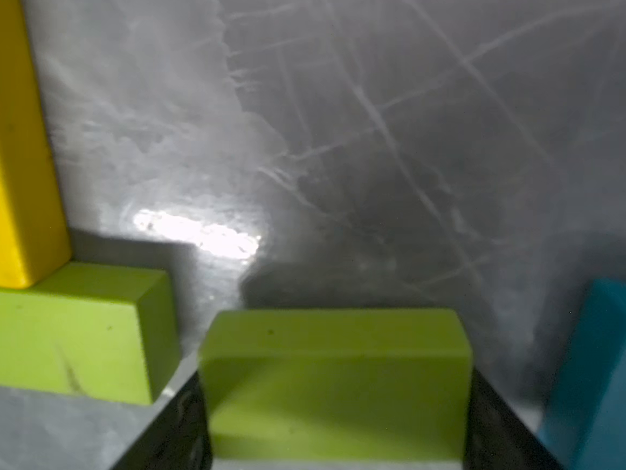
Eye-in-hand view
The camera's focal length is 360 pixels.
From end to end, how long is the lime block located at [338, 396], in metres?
0.060 meters
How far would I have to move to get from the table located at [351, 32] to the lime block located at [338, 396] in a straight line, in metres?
0.075 meters
